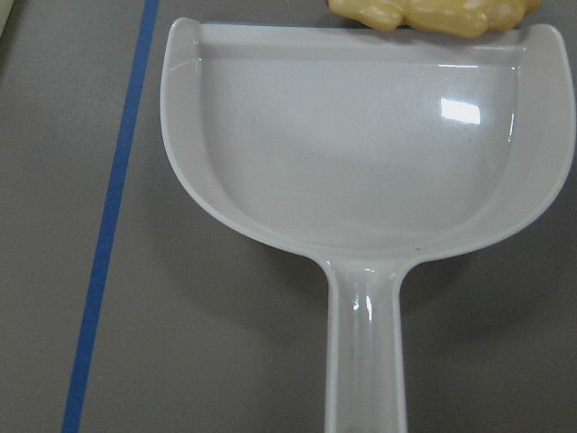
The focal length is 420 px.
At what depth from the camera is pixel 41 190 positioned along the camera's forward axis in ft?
0.88

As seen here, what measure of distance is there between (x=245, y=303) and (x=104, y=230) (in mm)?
100

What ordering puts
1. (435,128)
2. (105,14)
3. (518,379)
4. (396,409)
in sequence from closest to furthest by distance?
1. (396,409)
2. (518,379)
3. (435,128)
4. (105,14)

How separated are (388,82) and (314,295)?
14.4cm

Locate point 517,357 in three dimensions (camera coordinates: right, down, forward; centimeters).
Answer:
(12.9, 7.8, 23.6)

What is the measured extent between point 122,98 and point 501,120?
0.807ft

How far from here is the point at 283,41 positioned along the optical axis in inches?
10.98

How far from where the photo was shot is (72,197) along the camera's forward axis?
0.27 m

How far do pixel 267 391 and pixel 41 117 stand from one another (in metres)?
0.23

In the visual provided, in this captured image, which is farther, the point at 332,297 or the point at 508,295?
the point at 508,295

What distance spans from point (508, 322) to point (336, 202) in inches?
4.74

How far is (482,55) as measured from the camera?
27.0 centimetres

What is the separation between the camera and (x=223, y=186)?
26.3 centimetres

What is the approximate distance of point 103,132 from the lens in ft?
0.90

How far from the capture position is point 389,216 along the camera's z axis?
0.834ft

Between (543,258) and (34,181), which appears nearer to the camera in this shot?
(543,258)

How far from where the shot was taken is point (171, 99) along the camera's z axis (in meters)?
0.25

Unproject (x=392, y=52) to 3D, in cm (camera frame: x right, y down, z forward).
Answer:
(6.8, -10.9, 27.4)

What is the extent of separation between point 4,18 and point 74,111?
0.298ft

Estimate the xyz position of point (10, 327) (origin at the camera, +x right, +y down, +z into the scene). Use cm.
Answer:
(-16.8, 6.5, 25.2)

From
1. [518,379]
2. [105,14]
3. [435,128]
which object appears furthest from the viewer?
[105,14]

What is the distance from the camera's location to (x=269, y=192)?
0.26m
